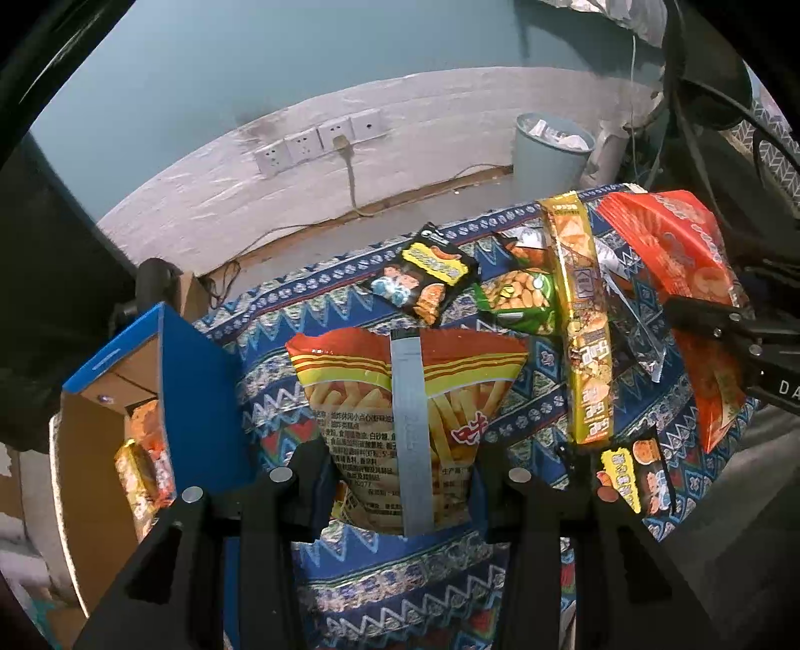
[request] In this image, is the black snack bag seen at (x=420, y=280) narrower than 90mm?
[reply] Yep
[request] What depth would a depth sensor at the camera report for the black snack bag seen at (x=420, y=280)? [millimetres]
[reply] 271mm
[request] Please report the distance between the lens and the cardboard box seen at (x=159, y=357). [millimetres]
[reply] 173mm
